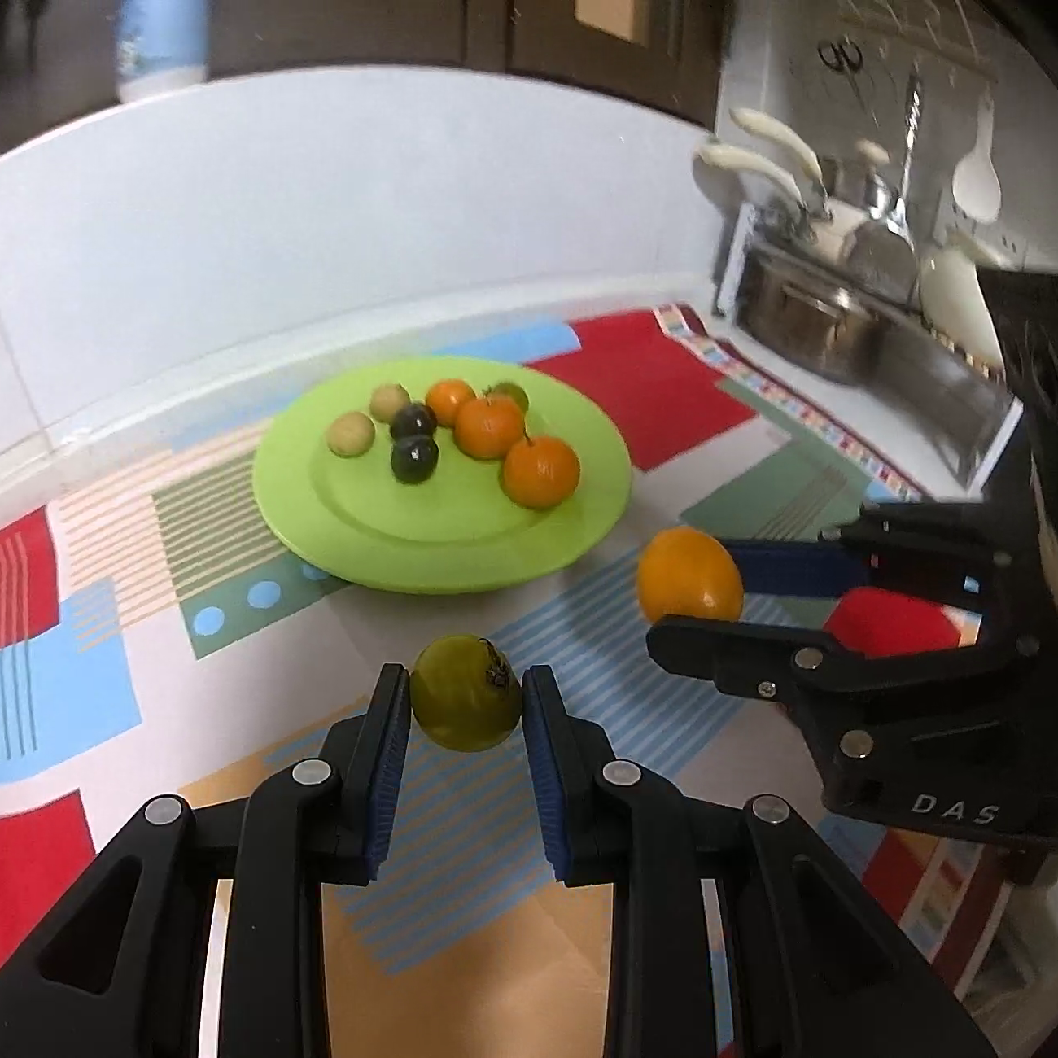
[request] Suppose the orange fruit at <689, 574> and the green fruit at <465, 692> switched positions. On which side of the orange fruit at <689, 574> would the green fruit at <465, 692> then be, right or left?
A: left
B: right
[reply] B
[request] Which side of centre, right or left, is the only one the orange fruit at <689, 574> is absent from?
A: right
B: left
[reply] B
